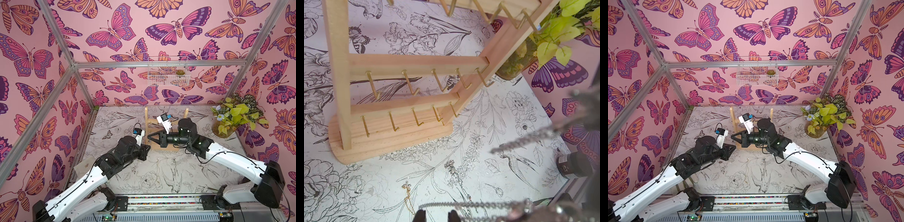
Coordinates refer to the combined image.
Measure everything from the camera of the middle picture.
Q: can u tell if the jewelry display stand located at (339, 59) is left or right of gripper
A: Left, judging by the image.
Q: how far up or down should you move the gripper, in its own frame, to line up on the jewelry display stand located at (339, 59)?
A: Just 2.9 in up.
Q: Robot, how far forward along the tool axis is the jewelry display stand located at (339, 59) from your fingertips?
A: About 3.2 in along the axis.
